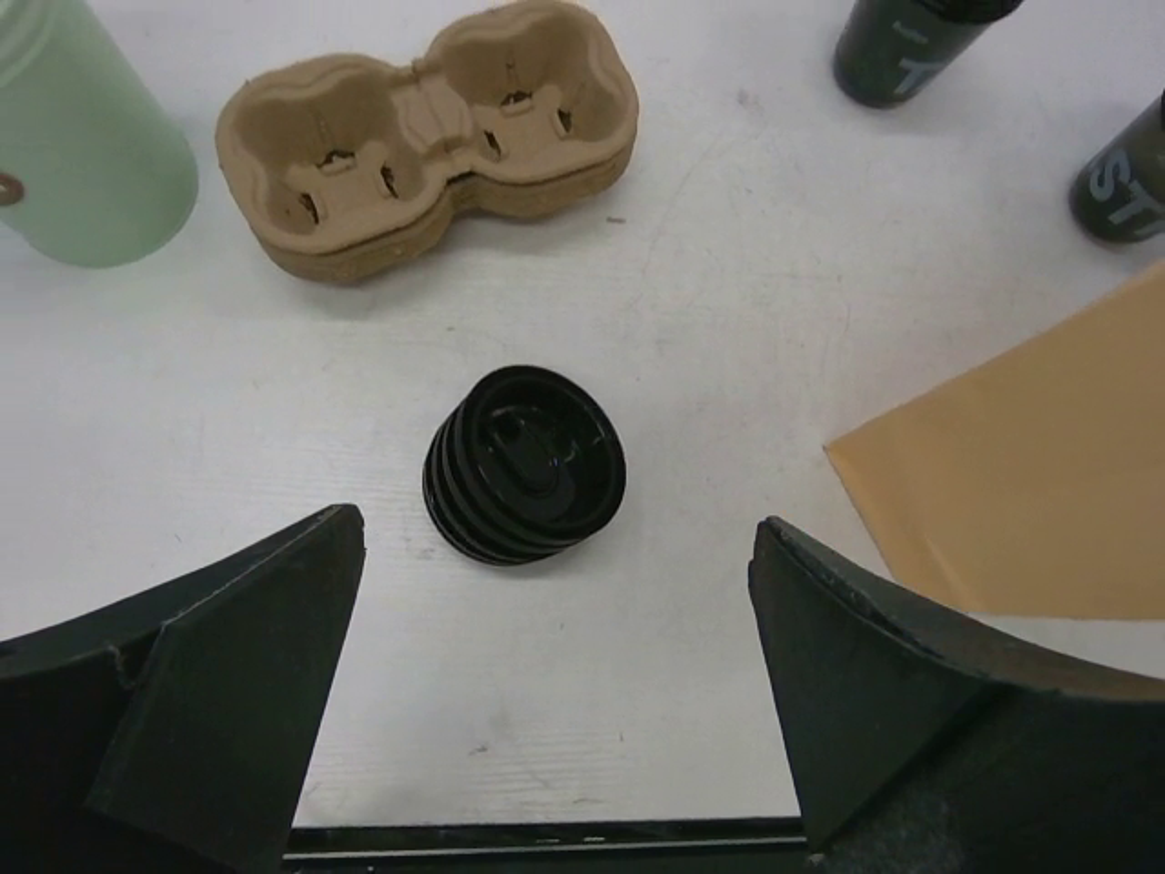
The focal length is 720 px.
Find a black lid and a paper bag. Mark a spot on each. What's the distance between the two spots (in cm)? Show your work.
Black lid: pixel (523, 465), depth ≈ 34.6 cm
Paper bag: pixel (1009, 490), depth ≈ 29.4 cm
Offset in the image plane ≈ 20.5 cm
Depth offset = 34.6 - 29.4 = 5.2 cm
Distance = sqrt(offset in the image plane^2 + depth offset^2) = sqrt(20.5^2 + 5.2^2) = 21.1 cm
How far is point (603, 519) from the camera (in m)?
0.339
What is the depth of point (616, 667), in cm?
39.2
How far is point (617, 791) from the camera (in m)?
0.379
